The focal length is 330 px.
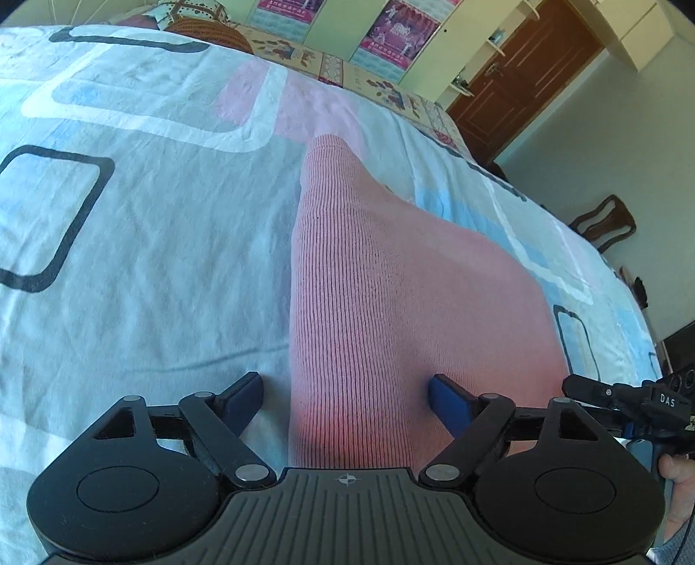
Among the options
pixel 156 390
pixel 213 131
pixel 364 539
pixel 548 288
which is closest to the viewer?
pixel 364 539

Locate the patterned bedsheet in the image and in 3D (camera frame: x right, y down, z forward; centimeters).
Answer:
[152,226], at (-11.2, -4.3, 15.8)

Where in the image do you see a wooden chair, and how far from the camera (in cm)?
(608, 221), 187.0 cm

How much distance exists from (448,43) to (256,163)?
235.4 cm

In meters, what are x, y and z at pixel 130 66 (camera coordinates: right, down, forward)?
(-0.220, -0.237, 0.206)

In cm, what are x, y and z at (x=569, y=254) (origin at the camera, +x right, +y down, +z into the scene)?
(40.0, -8.5, 48.9)

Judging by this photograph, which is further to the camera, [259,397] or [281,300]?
[281,300]

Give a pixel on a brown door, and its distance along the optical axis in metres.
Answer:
(521, 78), 2.195 metres

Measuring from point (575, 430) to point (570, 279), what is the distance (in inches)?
18.47

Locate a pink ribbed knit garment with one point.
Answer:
(391,283)

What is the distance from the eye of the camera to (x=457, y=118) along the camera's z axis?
264.2cm

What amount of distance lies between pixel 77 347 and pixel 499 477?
167 millimetres

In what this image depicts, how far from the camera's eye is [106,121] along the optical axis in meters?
0.17

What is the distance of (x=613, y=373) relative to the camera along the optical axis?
374 millimetres

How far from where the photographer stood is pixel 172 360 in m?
0.13

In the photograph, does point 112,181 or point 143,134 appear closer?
point 112,181

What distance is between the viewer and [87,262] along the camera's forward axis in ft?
0.42

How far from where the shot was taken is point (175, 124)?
201mm

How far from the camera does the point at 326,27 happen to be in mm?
1551

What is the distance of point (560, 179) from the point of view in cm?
236.7

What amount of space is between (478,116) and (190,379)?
3.36 metres
